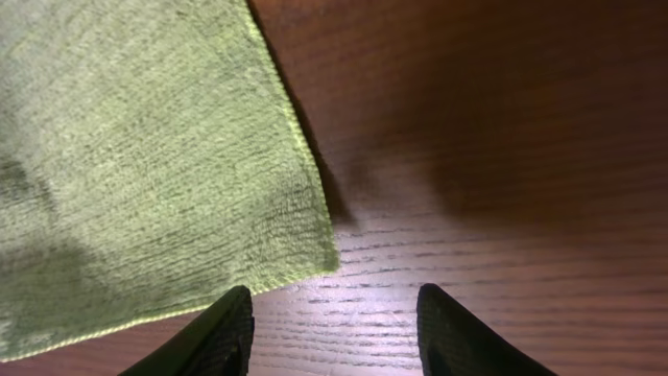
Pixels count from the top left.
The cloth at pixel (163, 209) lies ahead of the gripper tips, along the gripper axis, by 2.6 inches.
